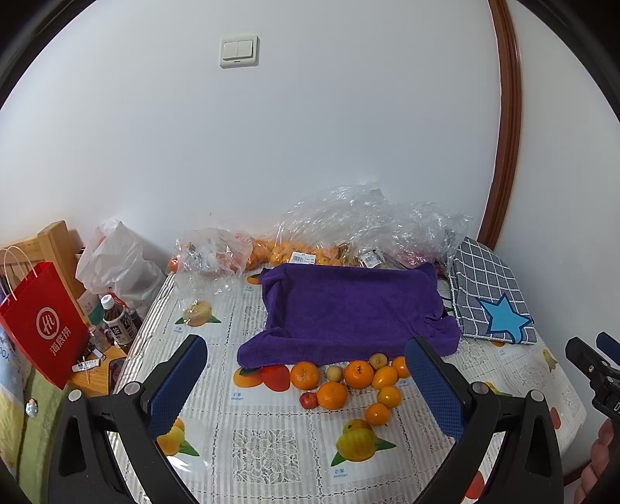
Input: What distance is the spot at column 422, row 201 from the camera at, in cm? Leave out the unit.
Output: 61
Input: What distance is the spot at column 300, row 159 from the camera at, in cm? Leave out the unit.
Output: 53
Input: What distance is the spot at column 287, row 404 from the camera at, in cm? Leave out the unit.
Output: 29
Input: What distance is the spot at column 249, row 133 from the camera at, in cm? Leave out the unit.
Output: 49
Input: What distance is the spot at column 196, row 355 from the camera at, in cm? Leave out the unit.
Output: 9
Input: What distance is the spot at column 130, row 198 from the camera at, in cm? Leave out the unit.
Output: 52
